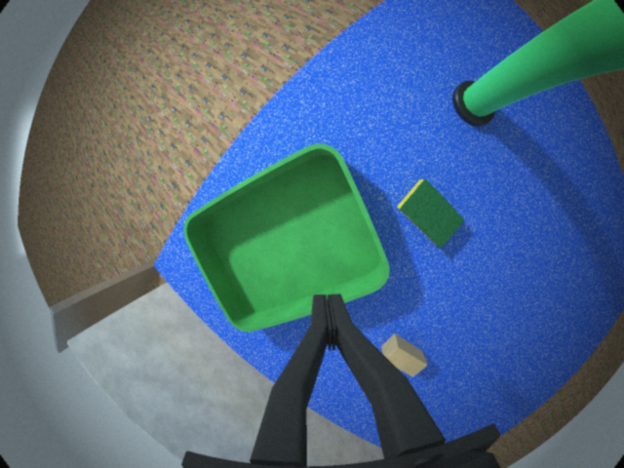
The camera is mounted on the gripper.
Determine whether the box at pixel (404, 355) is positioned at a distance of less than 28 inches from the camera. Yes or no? Yes.
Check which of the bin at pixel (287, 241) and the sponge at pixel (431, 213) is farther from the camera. The bin.
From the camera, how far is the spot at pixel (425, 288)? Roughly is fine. 17 inches.
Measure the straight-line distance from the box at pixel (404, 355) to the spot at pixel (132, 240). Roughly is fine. 69 inches.
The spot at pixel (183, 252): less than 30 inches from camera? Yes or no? Yes.
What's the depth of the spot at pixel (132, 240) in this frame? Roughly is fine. 53 inches.
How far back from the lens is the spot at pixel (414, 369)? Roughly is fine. 16 inches.
